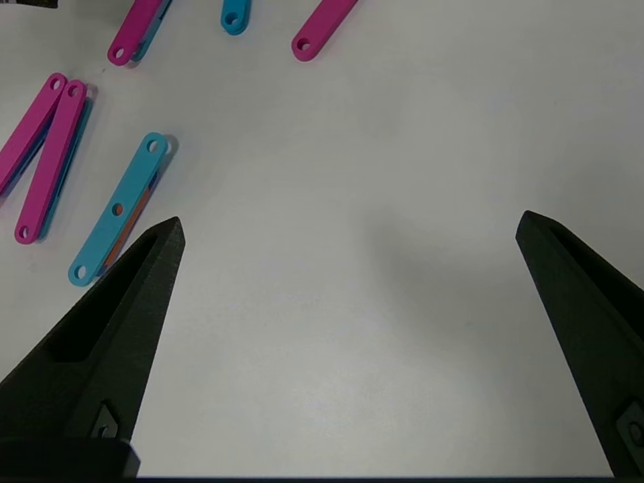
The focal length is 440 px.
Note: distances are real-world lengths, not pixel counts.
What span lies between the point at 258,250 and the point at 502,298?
14.5 centimetres

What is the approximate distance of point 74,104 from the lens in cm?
32.3

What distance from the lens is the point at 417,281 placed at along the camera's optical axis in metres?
0.25

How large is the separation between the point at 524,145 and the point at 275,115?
6.11 inches

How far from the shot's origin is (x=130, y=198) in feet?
0.97

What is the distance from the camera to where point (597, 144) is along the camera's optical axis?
237 mm

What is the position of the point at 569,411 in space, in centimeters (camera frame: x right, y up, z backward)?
(12.4, -8.5, -21.7)

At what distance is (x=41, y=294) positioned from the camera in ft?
1.04

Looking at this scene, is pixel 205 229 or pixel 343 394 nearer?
pixel 343 394

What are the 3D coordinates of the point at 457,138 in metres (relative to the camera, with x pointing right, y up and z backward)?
(0.079, 0.060, -0.258)

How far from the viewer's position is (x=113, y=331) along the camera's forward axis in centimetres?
8.1

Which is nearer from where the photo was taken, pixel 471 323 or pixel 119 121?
pixel 471 323

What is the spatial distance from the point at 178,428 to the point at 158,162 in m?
0.17

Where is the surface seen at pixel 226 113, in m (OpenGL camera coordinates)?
(-0.066, 0.088, -0.302)

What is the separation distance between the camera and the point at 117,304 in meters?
0.09

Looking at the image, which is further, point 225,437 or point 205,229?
point 205,229

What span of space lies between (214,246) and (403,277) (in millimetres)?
124

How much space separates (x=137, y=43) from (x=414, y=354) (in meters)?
0.29

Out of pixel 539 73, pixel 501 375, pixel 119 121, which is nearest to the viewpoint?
pixel 501 375

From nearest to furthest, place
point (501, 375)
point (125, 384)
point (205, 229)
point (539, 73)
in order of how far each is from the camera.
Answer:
point (125, 384)
point (501, 375)
point (539, 73)
point (205, 229)

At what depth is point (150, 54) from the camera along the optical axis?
0.33 meters

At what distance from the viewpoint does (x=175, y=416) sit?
0.27m

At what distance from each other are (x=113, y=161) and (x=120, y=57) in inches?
3.02
